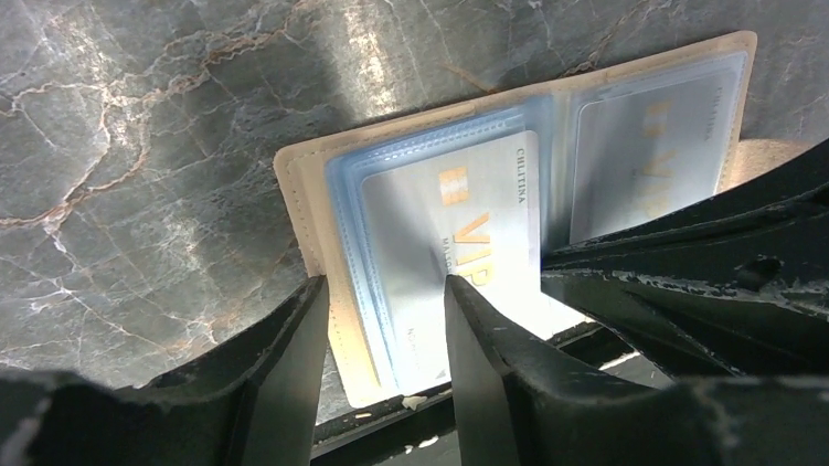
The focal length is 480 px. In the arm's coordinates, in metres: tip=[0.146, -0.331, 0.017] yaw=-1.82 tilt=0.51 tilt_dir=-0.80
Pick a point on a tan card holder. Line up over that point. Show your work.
Tan card holder: at (300, 160)
Where the gripper would land: (383, 284)
Error right in the picture ≈ -0.022 m
Error up in the picture ≈ 0.042 m
Picture right, in the arm's axes = (cos(yaw), sin(yaw)) = (cos(-1.82), sin(-1.82)) = (-0.247, -0.969)
Picture up, in the arm's axes = (-sin(yaw), cos(yaw)) = (0.969, -0.247)
Move = error right * picture right + error up * picture up = -0.022 * (-0.247, -0.969) + 0.042 * (0.969, -0.247) = (0.046, 0.011) m
Goal = tip + move = (0.146, -0.331) + (0.046, 0.011) = (0.192, -0.320) m
Length of the move = sqrt(0.046^2 + 0.011^2) = 0.047 m
Lined up before moving (within 0.02 m)? 0.047 >= 0.02, so no
